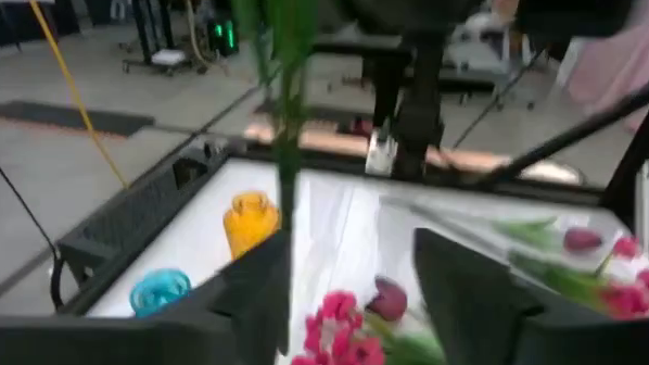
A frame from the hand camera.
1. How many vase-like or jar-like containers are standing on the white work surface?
Two
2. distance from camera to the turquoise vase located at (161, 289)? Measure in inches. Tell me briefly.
Close to 11.4 in.
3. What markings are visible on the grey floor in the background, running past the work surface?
Dark straight lines
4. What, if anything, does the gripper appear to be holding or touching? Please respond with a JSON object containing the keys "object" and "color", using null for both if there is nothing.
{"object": "stem", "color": "green"}
